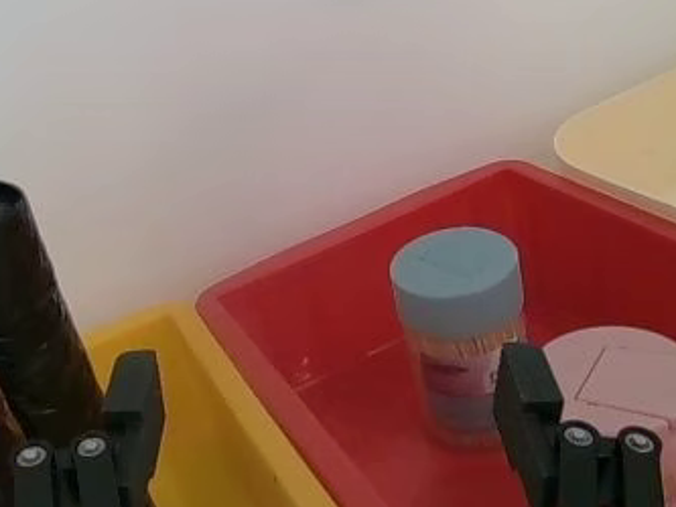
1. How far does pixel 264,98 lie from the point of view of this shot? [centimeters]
37.2 cm
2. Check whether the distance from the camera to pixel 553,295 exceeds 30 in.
no
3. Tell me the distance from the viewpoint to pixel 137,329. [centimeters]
34.1 cm
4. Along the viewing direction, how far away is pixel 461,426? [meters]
0.320 m
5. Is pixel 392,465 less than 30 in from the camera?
yes
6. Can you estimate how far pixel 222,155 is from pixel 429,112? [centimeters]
11.4 cm
